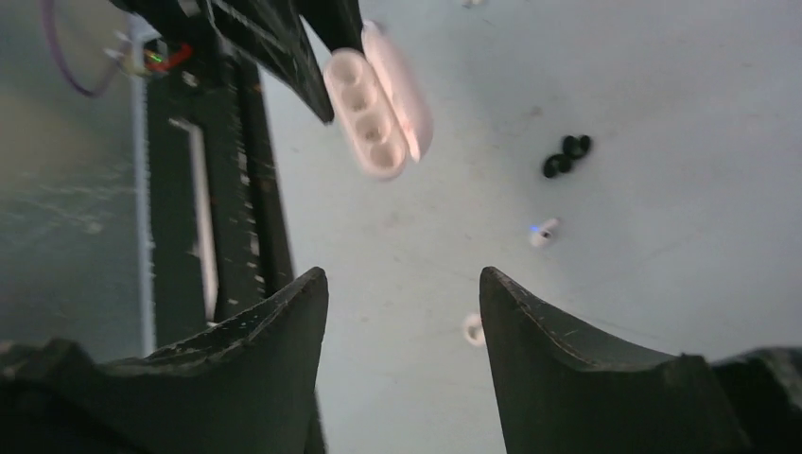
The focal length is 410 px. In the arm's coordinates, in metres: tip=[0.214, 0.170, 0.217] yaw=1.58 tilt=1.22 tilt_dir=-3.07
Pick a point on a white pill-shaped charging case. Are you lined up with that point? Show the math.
White pill-shaped charging case: at (382, 111)
Spot straight below the gripper: (447, 327)
Offset right in the image ≈ -0.012 m
Offset up in the image ≈ 0.082 m
Image right, in the arm's axes = (cos(yaw), sin(yaw)) = (cos(1.58), sin(1.58)) = (-0.009, 1.000)
Image up, in the arm's axes = (-sin(yaw), cos(yaw)) = (-1.000, -0.009)
Move = offset right × image right + offset up × image up = -0.012 × (-0.009, 1.000) + 0.082 × (-1.000, -0.009) = (-0.082, -0.013) m
Goal = tip + move = (0.214, 0.170) + (-0.082, -0.013) = (0.132, 0.157) m
Distance to move = √((-0.082)² + (-0.013)²) = 0.083 m
Lined up (within 0.02 m)? 0.083 ≥ 0.02, so no
